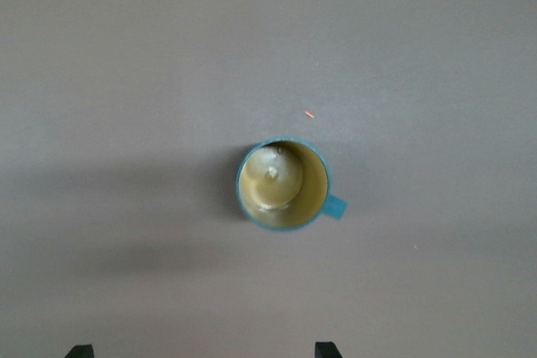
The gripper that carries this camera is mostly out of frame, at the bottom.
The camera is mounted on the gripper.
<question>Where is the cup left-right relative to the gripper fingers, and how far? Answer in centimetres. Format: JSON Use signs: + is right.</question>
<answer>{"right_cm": 7.3}</answer>
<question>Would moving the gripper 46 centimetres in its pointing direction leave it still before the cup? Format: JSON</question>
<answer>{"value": false}</answer>
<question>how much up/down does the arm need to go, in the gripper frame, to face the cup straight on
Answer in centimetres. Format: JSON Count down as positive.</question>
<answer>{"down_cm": -7.4}</answer>
